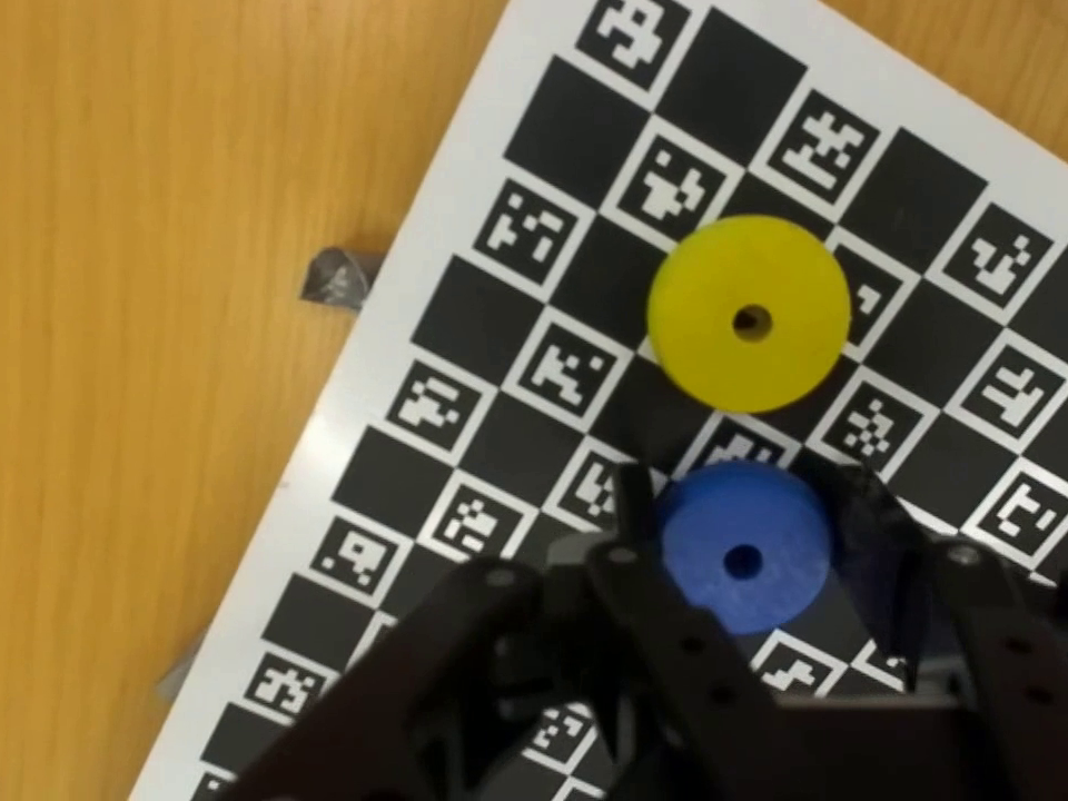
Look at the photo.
(1) narrower than 0.02 m, the holed yellow disc @ (750, 298)?
Solution: No
(2) From where this photo was taken, how far away is the checkered marker board @ (1061, 391), in m? Just the number.
Solution: 0.164
(3) Please determine how far apart the checkered marker board @ (1061, 391) and the holed yellow disc @ (750, 298) are. Answer in m. Just the number.
Solution: 0.069
